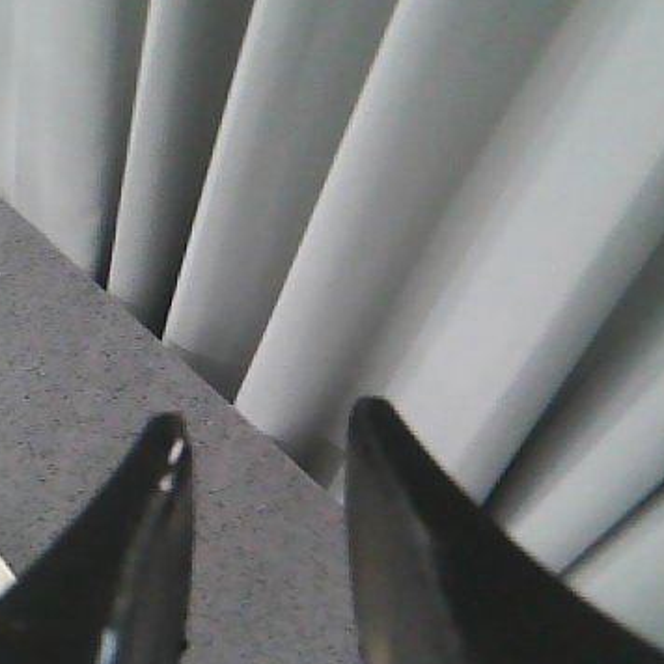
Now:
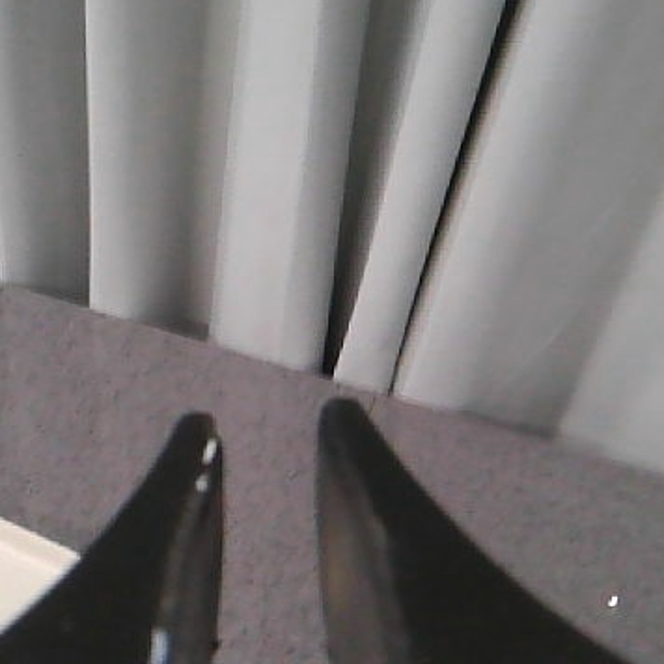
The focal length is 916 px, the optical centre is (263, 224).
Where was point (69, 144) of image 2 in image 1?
[277, 250]
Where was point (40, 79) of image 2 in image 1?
[271, 186]
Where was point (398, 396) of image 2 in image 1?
hidden
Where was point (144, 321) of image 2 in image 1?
[285, 448]
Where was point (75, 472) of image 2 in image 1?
hidden
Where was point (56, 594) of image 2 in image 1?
on the gripper
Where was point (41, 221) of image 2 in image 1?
[224, 306]
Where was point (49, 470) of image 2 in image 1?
hidden
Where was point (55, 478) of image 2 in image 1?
hidden
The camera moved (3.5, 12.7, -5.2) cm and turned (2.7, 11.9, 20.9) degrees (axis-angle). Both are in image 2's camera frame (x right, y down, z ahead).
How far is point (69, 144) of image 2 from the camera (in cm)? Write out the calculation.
In image 1: (277, 250)
Lens distortion: small
Corrected for the turn = (277, 250) rotated by (-2.7, -11.9, -20.9) degrees = (105, 321)
Parallax in y = 321 - 144 = 177 px
Pixels from centre = 321 - 224 = 97 px
Depth = (focal length · move down - pixels from centre · move ahead) / parallax = (916 · 12.7 - 97 · (-5.2)) / 177 = (11633.2 - (-504.4)) / 177 = 12137.6 / 177 = 68.6 cm
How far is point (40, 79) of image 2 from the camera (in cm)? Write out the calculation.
In image 1: (271, 186)
Lens distortion: small
Corrected for the turn = (271, 186) rotated by (-2.7, -11.9, -20.9) degrees = (76, 263)
Parallax in y = 263 - 79 = 184 px
Pixels from centre = 263 - 224 = 39 px
Depth = (focal length · move down - pixels from centre · move ahead) / parallax = (916 · 12.7 - 39 · (-5.2)) / 184 = (11633.2 - (-202.8)) / 184 = 11836 / 184 = 64.3 cm
